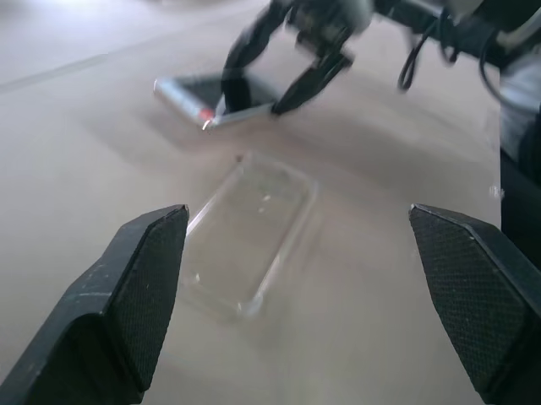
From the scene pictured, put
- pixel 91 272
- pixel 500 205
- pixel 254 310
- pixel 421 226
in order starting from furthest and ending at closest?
pixel 500 205 > pixel 254 310 > pixel 421 226 > pixel 91 272

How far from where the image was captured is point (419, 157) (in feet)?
1.152

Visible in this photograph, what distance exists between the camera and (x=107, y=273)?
0.062 metres

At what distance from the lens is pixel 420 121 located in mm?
408

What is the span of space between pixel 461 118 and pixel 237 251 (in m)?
0.391

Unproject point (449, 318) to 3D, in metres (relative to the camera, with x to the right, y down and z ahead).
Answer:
(0.043, 0.028, 0.080)

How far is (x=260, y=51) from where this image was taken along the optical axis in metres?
0.315

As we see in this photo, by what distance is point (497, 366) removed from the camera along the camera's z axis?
0.063 metres

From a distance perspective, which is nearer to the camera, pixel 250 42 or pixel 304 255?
pixel 304 255

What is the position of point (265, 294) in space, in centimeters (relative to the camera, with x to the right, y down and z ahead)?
(-0.3, 5.4, 19.9)

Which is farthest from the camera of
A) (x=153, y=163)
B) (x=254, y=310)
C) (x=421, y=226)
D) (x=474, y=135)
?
(x=474, y=135)

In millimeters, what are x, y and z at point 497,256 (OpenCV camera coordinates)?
(45, 11, 65)

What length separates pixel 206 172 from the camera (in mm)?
257

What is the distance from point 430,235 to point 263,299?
0.126m

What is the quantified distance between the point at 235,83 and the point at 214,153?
0.080m

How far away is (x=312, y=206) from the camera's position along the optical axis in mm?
260

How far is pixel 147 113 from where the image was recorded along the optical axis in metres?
0.292

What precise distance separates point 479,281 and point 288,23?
281mm

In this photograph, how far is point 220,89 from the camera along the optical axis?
0.968 feet

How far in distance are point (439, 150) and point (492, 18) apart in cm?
14.1

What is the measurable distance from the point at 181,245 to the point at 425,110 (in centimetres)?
42.5

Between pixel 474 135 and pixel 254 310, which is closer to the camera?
pixel 254 310

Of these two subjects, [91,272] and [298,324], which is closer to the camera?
[91,272]
